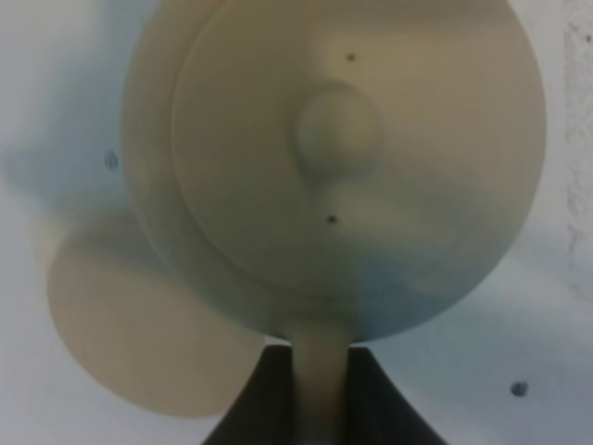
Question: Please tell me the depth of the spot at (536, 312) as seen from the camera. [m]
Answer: About 0.222m from the camera.

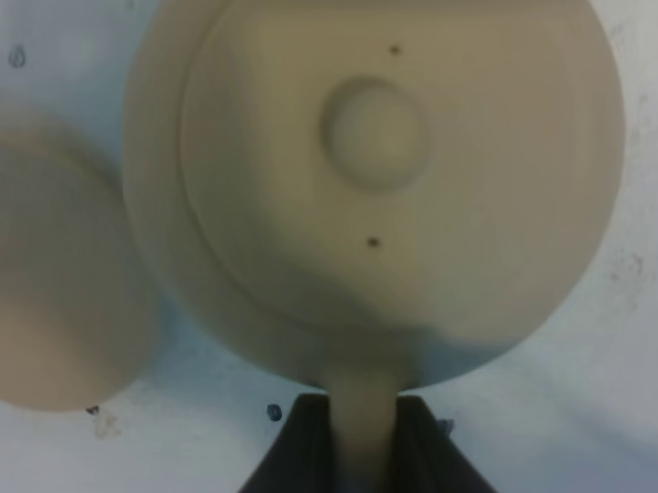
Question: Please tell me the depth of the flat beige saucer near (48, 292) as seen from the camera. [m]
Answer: About 0.241m from the camera.

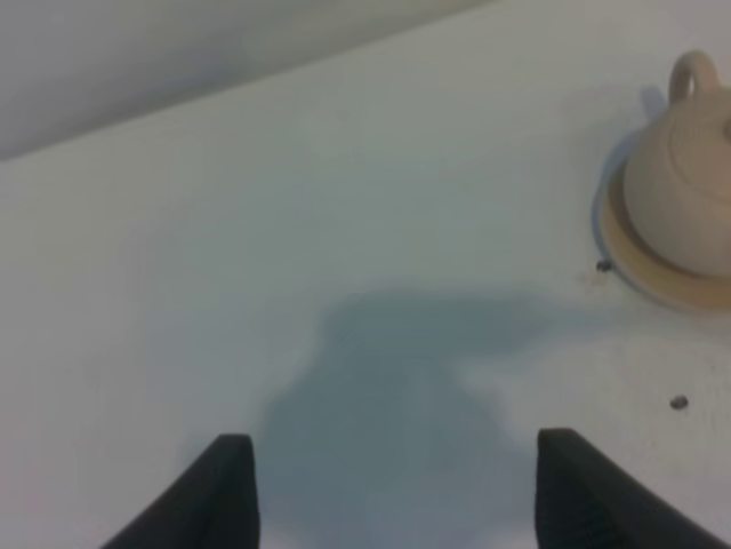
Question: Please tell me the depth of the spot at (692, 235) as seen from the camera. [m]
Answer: About 0.309m from the camera.

